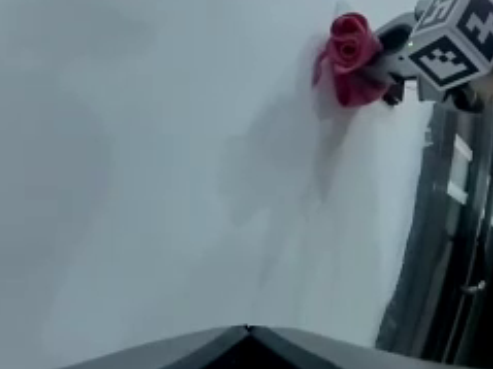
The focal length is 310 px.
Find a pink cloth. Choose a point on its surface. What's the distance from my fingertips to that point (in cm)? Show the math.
Where the fingertips would meet: pixel (273, 303), depth ≈ 11.0 cm
Pink cloth: pixel (349, 48), depth ≈ 35.3 cm
Ahead = object depth - fingertip depth = 35.3 - 11.0 = 24.3 cm
Right of the fingertips ≈ 10.9 cm
Down from the fingertips ≈ -18.8 cm
Distance = √(ahead² + right² + down²) = √(24.3² + 10.9² + (-18.8)²) = 32.6 cm
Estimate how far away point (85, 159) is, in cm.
23.4
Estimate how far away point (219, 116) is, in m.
0.302
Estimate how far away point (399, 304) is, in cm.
49.6
